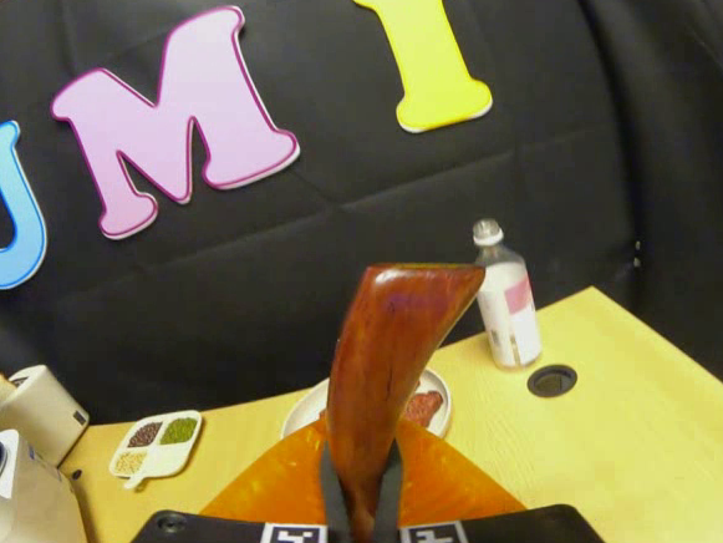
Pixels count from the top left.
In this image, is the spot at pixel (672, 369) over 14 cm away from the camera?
yes

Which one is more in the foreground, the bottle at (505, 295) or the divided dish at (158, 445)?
bottle

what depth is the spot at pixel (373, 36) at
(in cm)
50.0

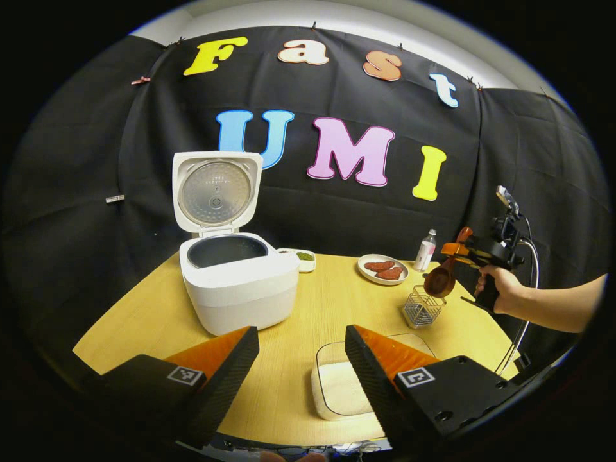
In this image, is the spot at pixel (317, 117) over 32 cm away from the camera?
yes

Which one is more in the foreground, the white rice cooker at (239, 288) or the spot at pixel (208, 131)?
white rice cooker at (239, 288)

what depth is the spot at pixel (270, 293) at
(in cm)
35.1

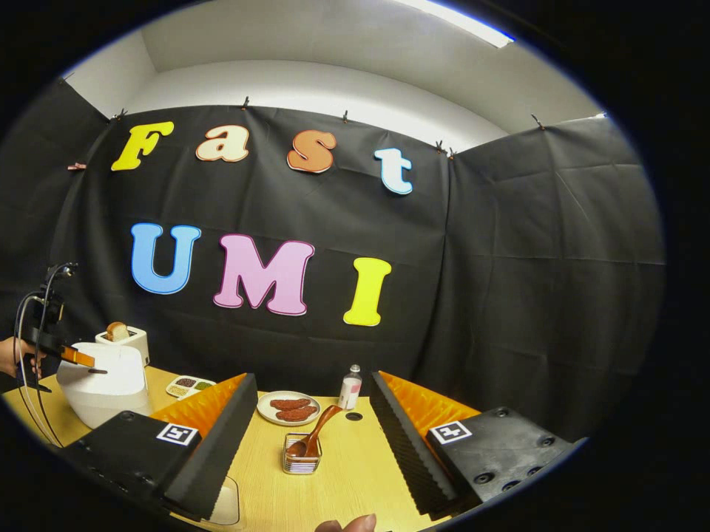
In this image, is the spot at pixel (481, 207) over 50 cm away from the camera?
yes

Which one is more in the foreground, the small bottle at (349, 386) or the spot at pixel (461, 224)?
small bottle at (349, 386)

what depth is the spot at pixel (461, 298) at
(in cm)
95.6

